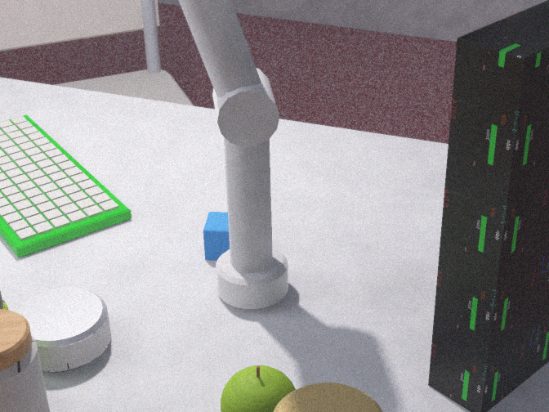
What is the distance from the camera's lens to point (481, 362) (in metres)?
0.722

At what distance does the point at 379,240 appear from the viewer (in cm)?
97.4

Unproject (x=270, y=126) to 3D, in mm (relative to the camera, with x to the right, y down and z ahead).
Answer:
(-3, -67, 783)

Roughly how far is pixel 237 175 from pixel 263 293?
12.1 centimetres

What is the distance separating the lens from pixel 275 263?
880mm

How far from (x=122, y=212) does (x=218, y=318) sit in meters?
0.206

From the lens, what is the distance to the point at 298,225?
1.003m

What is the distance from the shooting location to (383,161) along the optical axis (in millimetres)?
1123

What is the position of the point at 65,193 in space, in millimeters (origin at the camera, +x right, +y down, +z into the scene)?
(-234, -14, 1043)

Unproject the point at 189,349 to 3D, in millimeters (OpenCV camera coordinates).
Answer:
(-75, 128, 829)

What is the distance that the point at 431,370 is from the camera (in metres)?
0.770

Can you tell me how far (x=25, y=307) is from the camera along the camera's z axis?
2.721ft

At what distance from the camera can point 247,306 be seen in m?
0.871

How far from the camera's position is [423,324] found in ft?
2.798

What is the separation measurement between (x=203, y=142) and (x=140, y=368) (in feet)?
1.410
